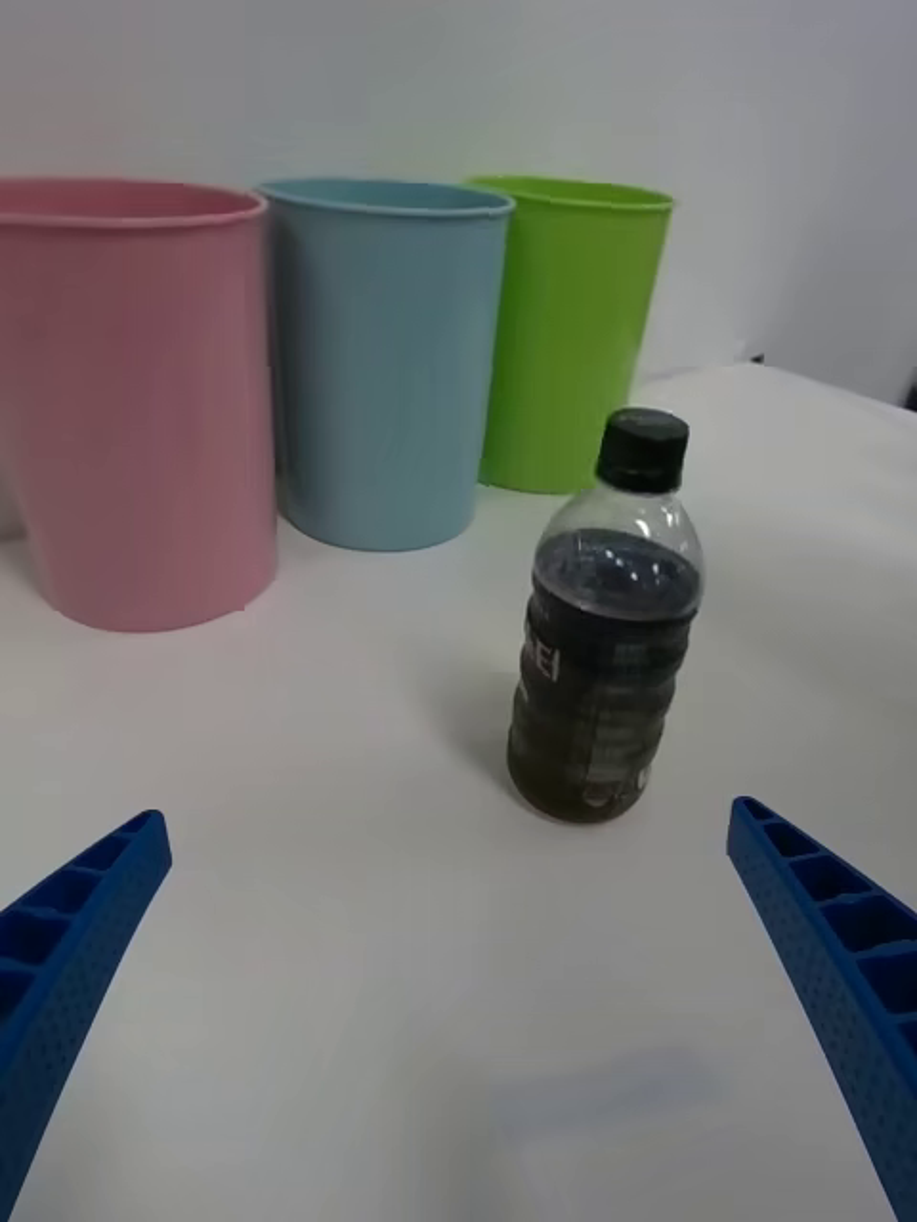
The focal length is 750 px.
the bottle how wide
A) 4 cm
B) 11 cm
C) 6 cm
C) 6 cm
